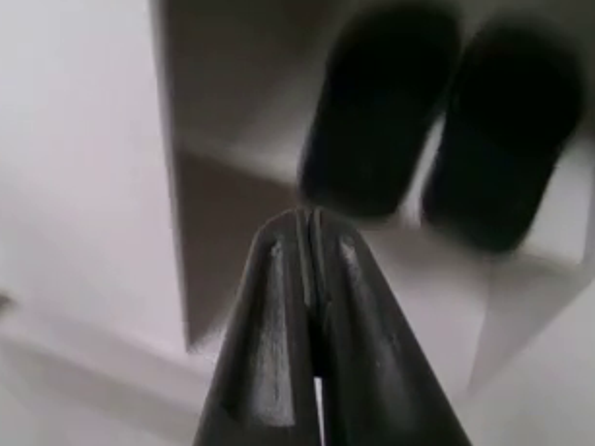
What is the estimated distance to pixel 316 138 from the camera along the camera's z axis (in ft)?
1.738

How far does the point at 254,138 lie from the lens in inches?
21.63

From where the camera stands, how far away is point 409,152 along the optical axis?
527mm

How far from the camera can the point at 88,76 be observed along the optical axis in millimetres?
332

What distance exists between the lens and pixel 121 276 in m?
0.487

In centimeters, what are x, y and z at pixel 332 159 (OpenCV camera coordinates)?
(2.7, -5.1, 52.4)

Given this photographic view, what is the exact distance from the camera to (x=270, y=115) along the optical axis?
0.565 meters

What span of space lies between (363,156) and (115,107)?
0.236 m

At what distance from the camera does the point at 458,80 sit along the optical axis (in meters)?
0.538

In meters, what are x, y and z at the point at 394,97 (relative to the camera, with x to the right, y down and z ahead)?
(0.077, -0.101, 0.529)

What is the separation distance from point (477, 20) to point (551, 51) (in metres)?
0.084

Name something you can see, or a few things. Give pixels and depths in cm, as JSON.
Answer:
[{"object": "black slippers", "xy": [489, 136], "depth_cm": 51.7}]

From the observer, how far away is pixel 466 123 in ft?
1.714
